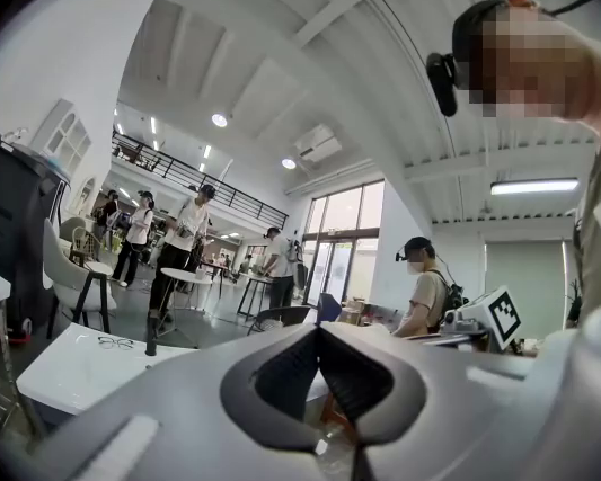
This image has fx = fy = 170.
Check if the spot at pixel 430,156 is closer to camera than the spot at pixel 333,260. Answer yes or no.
yes
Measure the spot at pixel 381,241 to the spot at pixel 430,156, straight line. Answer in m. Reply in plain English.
Straight line: 2.61 m.
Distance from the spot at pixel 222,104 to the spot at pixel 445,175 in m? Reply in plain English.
roughly 6.67 m
